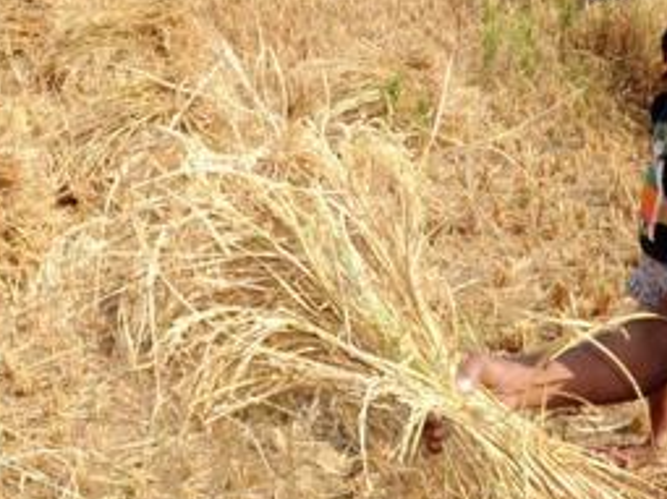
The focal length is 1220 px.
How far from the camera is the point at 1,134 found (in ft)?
17.4

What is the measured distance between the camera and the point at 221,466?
184cm

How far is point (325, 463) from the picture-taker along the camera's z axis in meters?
1.93

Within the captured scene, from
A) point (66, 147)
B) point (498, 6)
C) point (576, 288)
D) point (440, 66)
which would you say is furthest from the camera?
point (498, 6)

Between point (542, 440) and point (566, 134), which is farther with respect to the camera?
point (566, 134)

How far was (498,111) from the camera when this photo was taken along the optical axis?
5818 mm

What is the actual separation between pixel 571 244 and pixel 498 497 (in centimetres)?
330

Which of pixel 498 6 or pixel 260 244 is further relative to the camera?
pixel 498 6

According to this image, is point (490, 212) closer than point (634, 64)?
Yes

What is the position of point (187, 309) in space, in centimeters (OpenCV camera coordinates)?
(-19, 8, 162)

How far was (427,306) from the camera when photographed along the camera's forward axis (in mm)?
1562

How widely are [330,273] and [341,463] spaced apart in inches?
15.9

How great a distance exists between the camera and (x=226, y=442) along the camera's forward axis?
165cm

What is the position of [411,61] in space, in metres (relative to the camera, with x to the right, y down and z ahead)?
(0.40, -0.95, 6.11)

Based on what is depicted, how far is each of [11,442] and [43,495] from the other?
263mm

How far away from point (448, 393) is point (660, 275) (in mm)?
1735

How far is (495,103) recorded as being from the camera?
19.2ft

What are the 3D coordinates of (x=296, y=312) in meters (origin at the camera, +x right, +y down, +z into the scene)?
(-0.04, 0.08, 1.56)

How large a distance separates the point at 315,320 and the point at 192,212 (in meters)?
0.23

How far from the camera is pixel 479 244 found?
183 inches

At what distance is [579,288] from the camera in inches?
167

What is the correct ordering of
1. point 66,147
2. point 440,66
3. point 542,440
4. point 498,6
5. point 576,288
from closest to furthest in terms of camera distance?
1. point 542,440
2. point 576,288
3. point 66,147
4. point 440,66
5. point 498,6

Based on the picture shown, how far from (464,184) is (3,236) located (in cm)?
187
